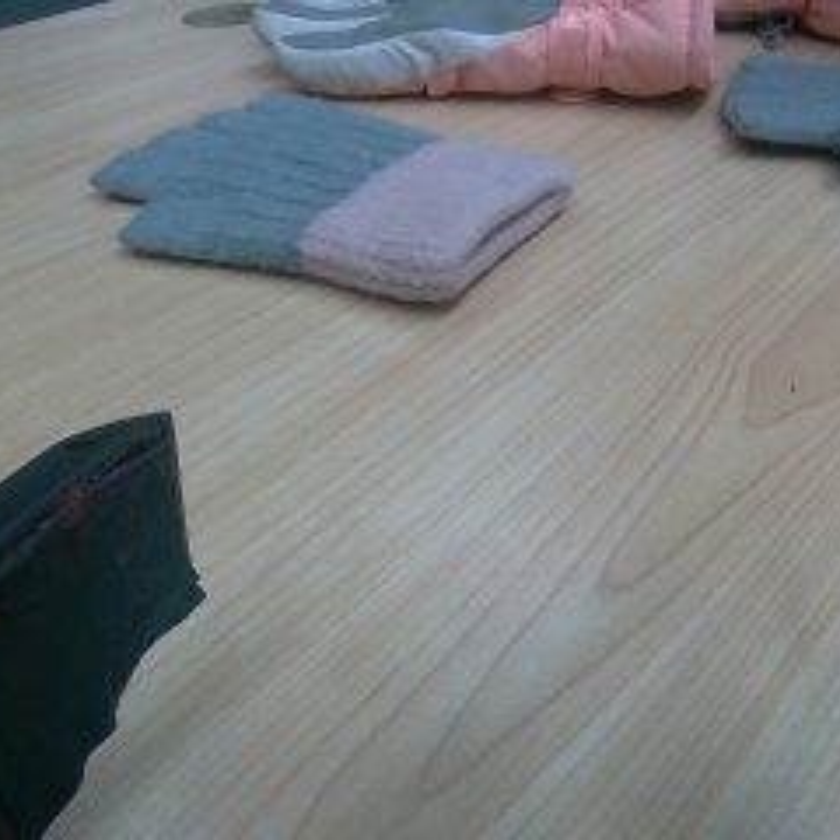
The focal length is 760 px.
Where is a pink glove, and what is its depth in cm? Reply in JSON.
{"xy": [631, 47], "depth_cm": 29.5}
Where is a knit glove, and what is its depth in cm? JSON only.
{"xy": [306, 187], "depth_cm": 24.5}
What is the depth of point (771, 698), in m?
0.13
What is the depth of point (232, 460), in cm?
17.4
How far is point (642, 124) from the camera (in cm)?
30.5
